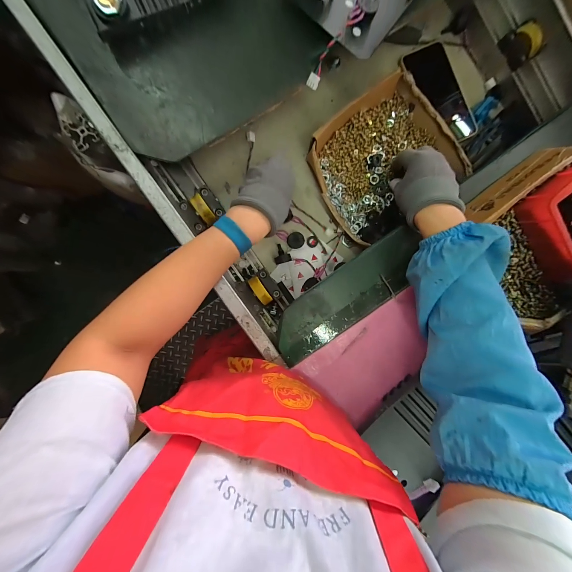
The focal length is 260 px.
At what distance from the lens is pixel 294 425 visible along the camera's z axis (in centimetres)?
25.8

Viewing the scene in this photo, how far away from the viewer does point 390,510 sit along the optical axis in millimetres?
225

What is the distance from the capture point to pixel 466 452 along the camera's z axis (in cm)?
23.0

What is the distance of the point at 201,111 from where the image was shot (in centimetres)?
33.4

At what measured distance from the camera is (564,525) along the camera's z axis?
0.18 meters

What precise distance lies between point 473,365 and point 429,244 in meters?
0.14

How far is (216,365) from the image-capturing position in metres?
0.42

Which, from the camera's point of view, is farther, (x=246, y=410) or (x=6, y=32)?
(x=6, y=32)

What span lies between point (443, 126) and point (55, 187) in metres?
1.07

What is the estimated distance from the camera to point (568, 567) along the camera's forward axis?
0.17m

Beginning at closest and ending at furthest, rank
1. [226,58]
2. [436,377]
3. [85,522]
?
[85,522] < [436,377] < [226,58]

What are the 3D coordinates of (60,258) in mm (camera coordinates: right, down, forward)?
(-923, -114, 1055)

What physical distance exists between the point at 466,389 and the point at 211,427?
10.35 inches

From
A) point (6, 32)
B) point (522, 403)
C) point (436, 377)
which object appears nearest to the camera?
point (522, 403)

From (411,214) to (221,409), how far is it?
323 millimetres

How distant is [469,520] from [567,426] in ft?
1.03

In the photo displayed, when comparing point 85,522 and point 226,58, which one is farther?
point 226,58

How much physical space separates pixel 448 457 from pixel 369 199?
0.35m

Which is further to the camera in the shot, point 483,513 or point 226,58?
point 226,58

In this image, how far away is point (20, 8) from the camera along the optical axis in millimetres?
314

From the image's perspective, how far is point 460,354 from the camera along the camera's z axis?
277mm

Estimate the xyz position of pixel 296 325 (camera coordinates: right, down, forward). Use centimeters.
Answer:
(1.6, 5.6, 36.9)

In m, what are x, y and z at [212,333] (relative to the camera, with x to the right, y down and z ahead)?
(-0.311, 0.202, 1.095)
